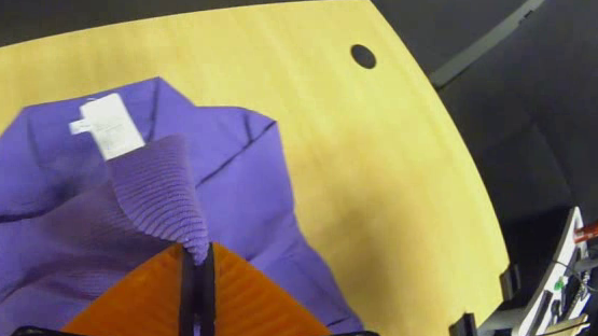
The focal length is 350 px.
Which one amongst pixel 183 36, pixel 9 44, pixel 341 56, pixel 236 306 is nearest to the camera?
pixel 236 306

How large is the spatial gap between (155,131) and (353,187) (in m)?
0.28

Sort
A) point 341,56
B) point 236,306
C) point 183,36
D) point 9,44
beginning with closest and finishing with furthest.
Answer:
point 236,306 < point 9,44 < point 183,36 < point 341,56

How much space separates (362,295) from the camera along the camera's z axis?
1.485ft

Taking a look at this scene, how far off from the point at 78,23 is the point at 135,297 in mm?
396

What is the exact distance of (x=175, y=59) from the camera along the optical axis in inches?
16.09

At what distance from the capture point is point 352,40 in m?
0.56

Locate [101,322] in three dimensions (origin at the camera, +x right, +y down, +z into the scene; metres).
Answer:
(-0.050, 0.053, 0.077)

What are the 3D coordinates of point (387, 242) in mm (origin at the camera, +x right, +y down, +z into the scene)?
(134, 125, 488)

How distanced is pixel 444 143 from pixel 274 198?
0.40 metres

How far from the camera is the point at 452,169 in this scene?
646mm

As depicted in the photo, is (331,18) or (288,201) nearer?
(288,201)

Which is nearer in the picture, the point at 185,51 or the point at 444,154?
the point at 185,51

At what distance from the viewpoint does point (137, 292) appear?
0.316 ft

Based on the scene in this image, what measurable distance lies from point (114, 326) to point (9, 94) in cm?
40.2

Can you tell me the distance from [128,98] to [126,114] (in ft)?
0.08

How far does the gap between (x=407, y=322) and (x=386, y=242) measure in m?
0.16

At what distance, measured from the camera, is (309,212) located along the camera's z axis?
443 mm

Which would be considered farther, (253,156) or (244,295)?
(253,156)

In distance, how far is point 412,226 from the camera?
1.707ft

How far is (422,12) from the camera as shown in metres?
0.69

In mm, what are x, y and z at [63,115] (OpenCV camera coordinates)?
(-265, -62, 320)

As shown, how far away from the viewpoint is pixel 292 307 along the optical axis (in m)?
0.10
